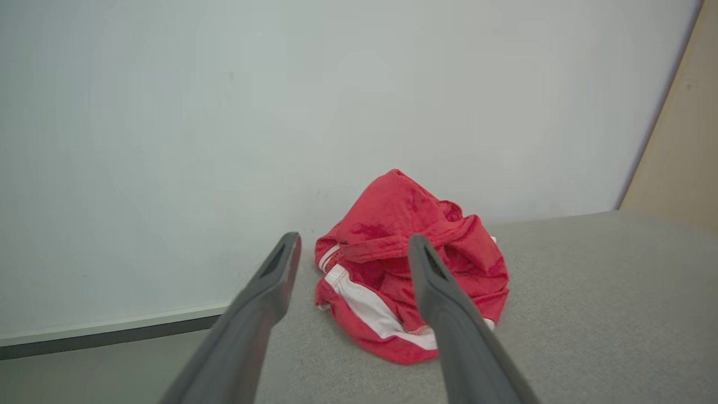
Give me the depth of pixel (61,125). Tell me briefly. Seen from the camera, pixel (61,125) lies at a depth of 441mm.
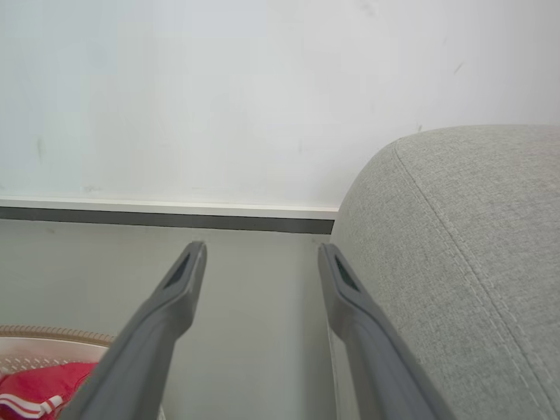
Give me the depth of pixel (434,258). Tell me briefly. Seen from the camera, pixel (434,258) lies at a depth of 175mm.
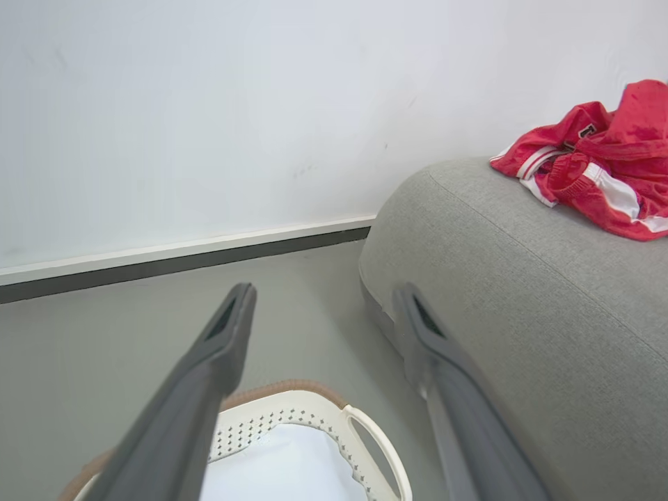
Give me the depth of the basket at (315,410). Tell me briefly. Seen from the camera, the basket at (315,410) lies at a depth of 400mm.
